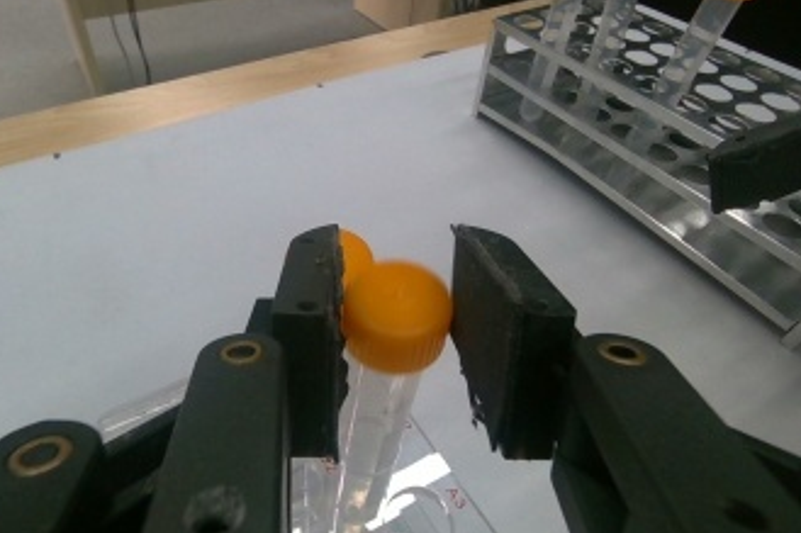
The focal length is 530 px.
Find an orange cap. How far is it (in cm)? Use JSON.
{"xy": [402, 346], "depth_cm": 8.8}
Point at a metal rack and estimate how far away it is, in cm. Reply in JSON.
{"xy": [777, 247], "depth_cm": 24.2}
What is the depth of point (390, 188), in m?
0.33
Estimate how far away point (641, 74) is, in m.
0.29
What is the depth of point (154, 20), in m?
2.15
